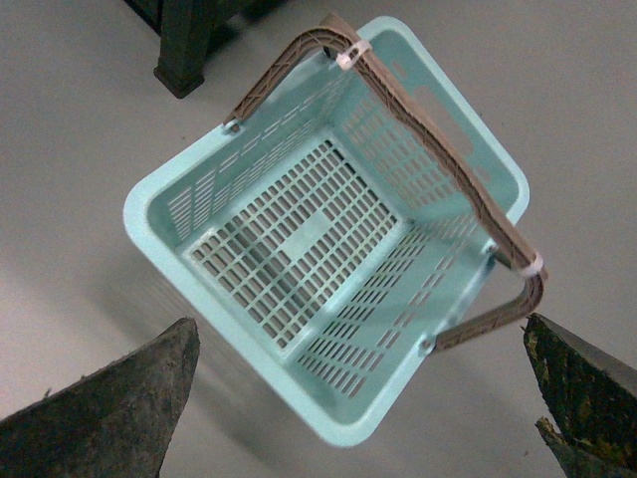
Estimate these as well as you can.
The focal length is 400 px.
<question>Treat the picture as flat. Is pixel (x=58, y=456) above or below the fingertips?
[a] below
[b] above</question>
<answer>a</answer>
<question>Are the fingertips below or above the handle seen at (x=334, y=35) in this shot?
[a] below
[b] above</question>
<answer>a</answer>
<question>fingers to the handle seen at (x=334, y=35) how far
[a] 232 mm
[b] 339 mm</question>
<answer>a</answer>
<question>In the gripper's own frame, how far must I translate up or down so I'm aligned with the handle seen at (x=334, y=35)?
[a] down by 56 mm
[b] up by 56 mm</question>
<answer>b</answer>
